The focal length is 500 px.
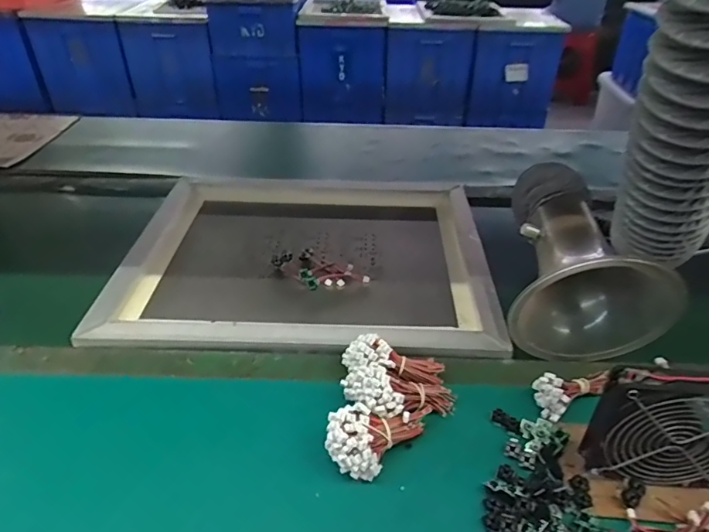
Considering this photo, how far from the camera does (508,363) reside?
587 millimetres

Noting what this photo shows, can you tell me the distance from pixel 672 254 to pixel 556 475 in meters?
0.246

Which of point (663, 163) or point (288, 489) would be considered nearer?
point (663, 163)

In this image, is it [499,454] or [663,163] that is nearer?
[663,163]

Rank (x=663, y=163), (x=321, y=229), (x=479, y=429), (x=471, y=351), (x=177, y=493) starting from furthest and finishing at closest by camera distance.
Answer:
(x=321, y=229) > (x=471, y=351) > (x=479, y=429) > (x=177, y=493) > (x=663, y=163)

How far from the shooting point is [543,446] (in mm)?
479

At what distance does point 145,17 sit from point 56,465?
7.782 feet

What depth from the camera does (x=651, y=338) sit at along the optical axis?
561 millimetres

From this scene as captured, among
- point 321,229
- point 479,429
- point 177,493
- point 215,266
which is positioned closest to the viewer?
point 177,493

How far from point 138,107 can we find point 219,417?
2.459m

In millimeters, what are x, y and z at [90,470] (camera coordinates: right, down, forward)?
(-237, 184, 453)

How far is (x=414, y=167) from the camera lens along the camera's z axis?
41.72 inches

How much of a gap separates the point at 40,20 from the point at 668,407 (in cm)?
285.5

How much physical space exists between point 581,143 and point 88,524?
3.876ft

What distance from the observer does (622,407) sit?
15.80 inches

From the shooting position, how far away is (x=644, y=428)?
413 millimetres

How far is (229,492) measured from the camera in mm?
445

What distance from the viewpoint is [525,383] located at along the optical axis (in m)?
0.582

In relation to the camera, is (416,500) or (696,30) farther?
(416,500)

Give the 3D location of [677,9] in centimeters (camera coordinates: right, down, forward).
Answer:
(22.8, -18.1, 34.5)

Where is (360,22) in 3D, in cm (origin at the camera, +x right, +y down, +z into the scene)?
(3.0, -114.9, 234.5)

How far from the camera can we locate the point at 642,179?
432mm

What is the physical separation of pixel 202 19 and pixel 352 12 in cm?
69.3
